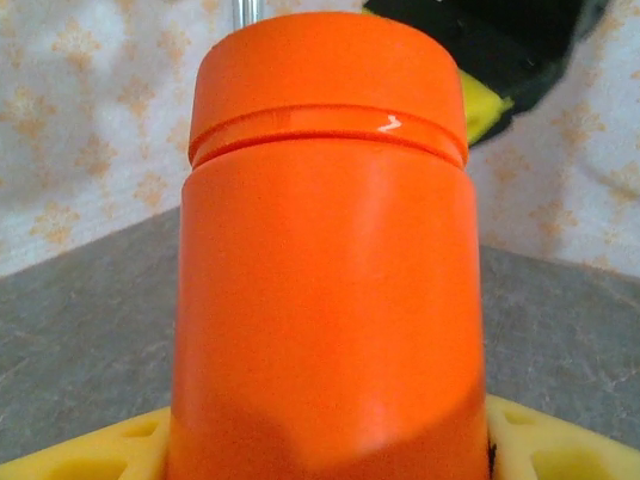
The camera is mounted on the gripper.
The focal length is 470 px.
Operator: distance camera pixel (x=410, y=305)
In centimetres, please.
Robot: About 6.2 centimetres
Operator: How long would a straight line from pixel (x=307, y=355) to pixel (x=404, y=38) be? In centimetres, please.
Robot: About 4.7 centimetres
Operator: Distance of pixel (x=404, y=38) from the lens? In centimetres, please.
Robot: About 6.9 centimetres
